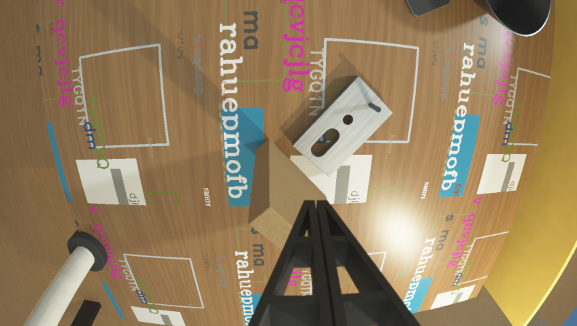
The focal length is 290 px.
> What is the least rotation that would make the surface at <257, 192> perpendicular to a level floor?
0°.
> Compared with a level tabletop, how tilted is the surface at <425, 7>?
0°.
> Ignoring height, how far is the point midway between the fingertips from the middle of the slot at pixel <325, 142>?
90mm.
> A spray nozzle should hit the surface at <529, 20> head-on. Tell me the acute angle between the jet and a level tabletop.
27°.
